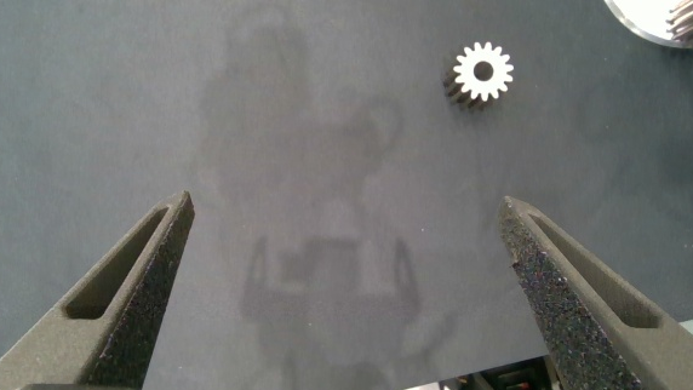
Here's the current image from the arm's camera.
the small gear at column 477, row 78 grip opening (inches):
1.5
